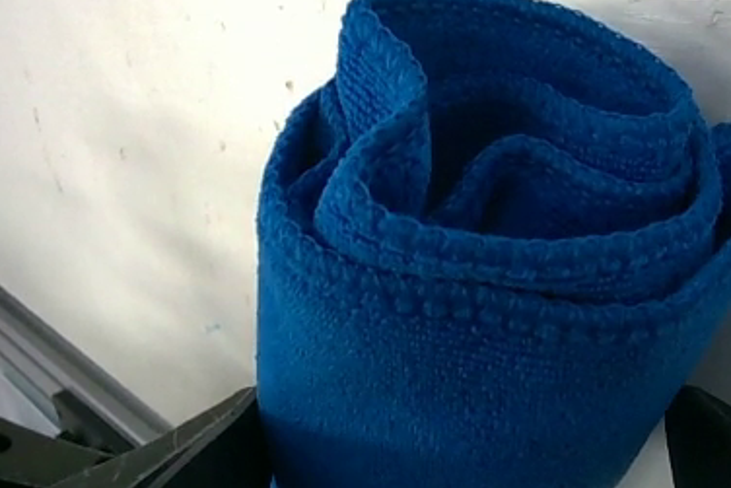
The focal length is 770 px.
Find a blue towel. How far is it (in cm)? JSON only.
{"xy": [483, 341], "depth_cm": 8.9}
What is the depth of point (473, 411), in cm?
9.7
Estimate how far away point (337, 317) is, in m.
0.092
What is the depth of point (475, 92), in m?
0.103
